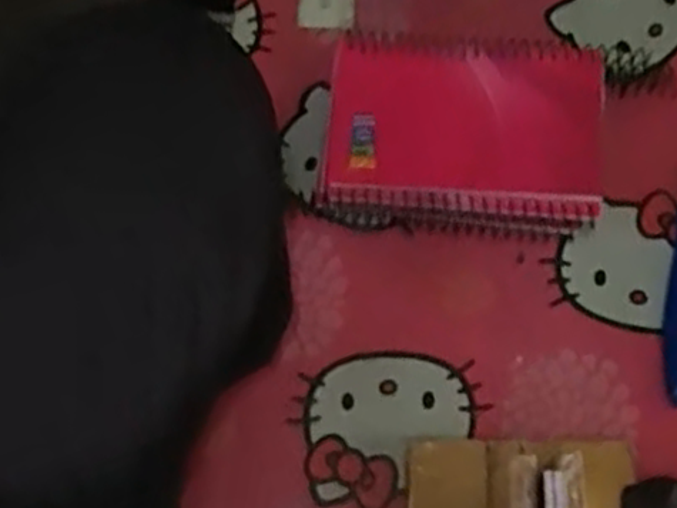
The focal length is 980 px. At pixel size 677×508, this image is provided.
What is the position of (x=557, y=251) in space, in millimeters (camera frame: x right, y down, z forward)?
(109, -1, 489)

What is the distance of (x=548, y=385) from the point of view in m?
0.47

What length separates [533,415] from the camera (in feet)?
1.51

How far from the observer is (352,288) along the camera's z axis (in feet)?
1.60

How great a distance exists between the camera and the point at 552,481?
361 millimetres

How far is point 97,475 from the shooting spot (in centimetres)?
37.7

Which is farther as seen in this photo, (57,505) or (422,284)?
(422,284)

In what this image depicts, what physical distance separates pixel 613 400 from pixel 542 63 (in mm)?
170

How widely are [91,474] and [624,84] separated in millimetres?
340

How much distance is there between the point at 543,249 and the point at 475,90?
0.09 metres

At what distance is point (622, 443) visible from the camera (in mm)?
445

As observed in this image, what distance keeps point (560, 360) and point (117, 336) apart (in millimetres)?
217

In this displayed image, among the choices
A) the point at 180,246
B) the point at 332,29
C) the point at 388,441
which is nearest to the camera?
the point at 180,246

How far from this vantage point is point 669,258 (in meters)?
0.49

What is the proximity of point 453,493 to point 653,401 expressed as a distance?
106mm

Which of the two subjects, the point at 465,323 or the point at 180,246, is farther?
the point at 465,323

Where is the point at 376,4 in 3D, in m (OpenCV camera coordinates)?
(0.021, -0.137, 0.548)

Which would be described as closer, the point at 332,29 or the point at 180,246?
the point at 180,246

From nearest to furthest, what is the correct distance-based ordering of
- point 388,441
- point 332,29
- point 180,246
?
1. point 180,246
2. point 388,441
3. point 332,29

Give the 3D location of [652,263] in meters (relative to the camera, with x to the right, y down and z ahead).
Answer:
(0.156, 0.005, 0.488)

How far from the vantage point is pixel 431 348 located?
0.47m

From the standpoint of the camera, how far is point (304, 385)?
0.47 meters

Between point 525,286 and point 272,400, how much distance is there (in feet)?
0.45
